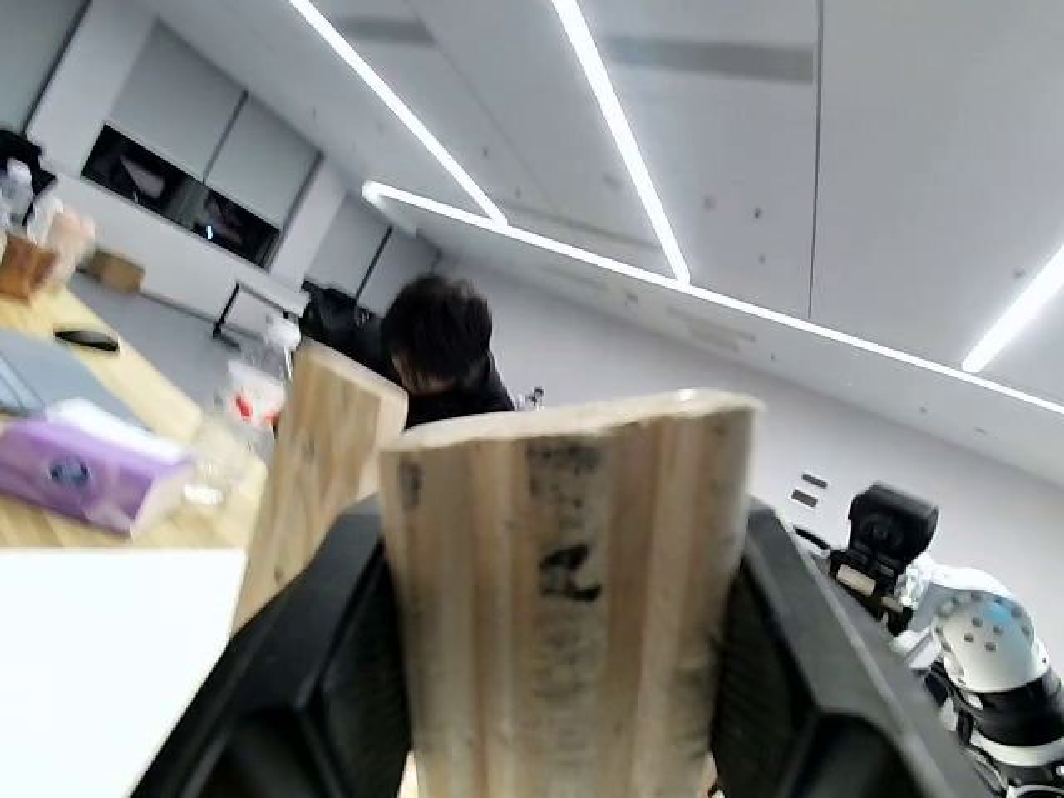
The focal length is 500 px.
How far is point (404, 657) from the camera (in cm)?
7.0
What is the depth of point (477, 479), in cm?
6.0
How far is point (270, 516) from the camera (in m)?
0.170
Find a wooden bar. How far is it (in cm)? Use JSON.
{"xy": [562, 541], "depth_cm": 6.1}
